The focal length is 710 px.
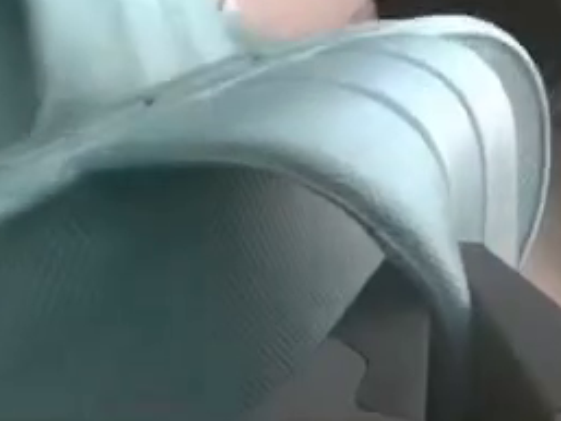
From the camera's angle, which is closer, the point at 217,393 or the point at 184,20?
the point at 217,393

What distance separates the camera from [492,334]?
0.252 feet

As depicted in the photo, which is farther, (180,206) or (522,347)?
(180,206)

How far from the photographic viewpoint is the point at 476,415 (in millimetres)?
85

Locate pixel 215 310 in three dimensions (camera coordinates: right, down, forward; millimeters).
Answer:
(-9, 15, 108)

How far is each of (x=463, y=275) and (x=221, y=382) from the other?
0.134ft

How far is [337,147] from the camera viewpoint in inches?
3.44

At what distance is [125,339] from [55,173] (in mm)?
27

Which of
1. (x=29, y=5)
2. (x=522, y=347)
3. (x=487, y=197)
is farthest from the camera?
(x=29, y=5)

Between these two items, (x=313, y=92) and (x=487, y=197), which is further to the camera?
(x=487, y=197)

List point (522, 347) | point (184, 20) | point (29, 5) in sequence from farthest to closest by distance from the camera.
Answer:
point (184, 20) > point (29, 5) > point (522, 347)

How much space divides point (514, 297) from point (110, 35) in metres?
0.118

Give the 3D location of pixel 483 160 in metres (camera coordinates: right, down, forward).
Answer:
(0.035, -0.009, 0.120)

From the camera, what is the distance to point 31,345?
0.112 meters

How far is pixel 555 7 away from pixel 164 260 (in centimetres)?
209.6

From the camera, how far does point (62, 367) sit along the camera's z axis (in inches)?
4.42

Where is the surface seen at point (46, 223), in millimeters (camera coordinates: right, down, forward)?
(-33, 2, 107)

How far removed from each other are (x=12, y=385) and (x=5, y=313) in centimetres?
1.1

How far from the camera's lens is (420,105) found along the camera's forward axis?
10.7 cm

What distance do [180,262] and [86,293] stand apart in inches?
0.57

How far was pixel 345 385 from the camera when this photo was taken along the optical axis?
6.5cm

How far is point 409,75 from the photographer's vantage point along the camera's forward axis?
11.3cm

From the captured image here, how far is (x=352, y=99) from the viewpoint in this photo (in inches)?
3.96
